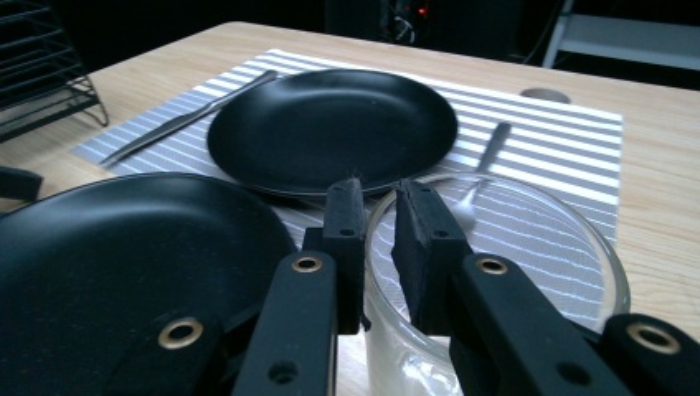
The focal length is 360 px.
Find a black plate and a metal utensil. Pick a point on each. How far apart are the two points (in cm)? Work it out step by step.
Black plate: at (324, 127), depth ≈ 33.5 cm
Metal utensil: at (184, 119), depth ≈ 36.6 cm
Difference in the image plane ≈ 14.7 cm
Depth difference = 36.6 - 33.5 = 3.1 cm
Straight-line distance = √(difference in the image plane² + depth difference²) = √(14.7² + 3.1²) = 15.0 cm
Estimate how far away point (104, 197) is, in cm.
23.4
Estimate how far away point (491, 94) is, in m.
0.391
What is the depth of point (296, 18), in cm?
143.3
